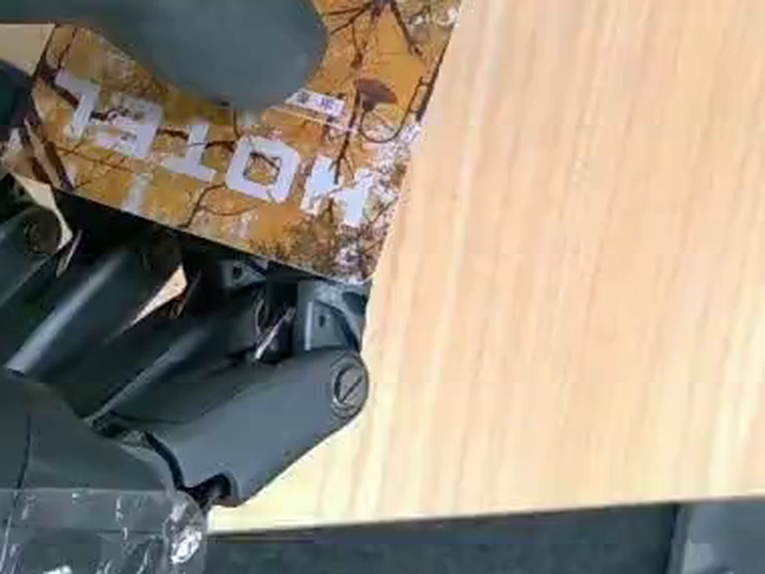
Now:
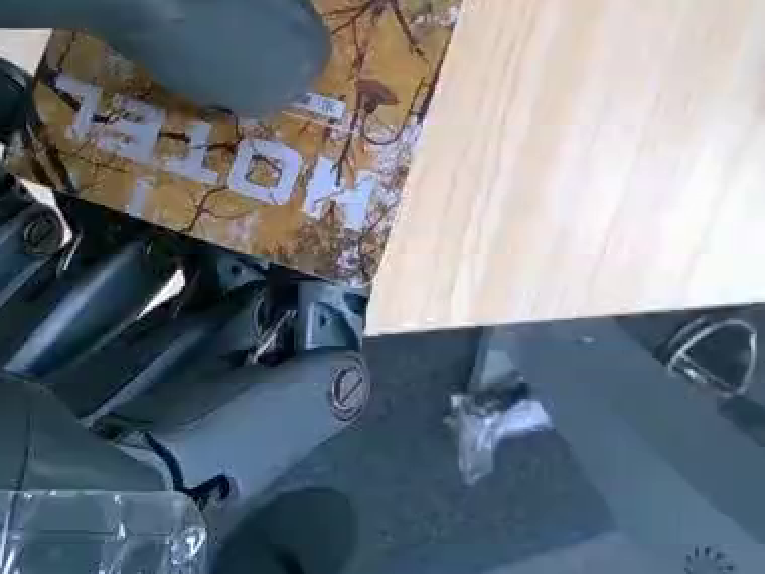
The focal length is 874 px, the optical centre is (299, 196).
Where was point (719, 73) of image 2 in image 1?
out of view
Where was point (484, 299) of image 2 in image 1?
[748, 452]
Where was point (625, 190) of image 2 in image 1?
out of view
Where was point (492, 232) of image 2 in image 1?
[754, 363]
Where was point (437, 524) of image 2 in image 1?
out of view
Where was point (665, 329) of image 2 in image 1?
out of view
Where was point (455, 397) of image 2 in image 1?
out of view
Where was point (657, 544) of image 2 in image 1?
out of view
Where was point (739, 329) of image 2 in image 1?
out of view
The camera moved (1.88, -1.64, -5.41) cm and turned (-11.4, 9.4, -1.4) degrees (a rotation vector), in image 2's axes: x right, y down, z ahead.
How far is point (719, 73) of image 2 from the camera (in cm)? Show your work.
Match in image 1: out of view, so can't triangulate
Estimated depth ≈ 38.2 cm
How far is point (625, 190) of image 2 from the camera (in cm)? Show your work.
Match in image 1: out of view, so can't triangulate
Estimated depth ≈ 38.4 cm
